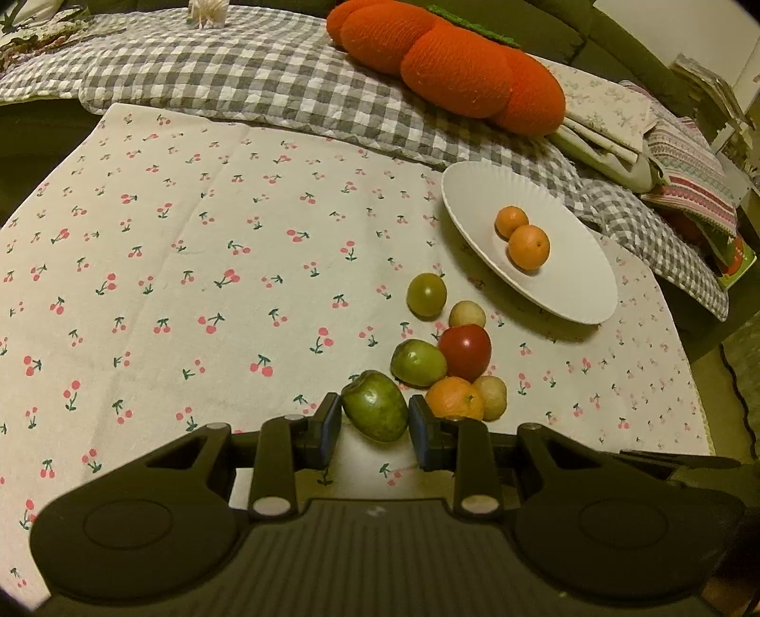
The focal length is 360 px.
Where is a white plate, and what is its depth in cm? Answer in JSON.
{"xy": [570, 294], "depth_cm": 30.6}
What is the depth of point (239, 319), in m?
0.208
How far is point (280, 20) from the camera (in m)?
0.489
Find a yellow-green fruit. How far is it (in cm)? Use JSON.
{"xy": [426, 294], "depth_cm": 24.0}
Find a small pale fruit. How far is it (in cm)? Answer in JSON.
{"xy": [468, 314], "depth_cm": 24.4}
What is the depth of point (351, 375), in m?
0.210
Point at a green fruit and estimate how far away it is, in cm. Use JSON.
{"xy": [376, 412], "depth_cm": 14.5}
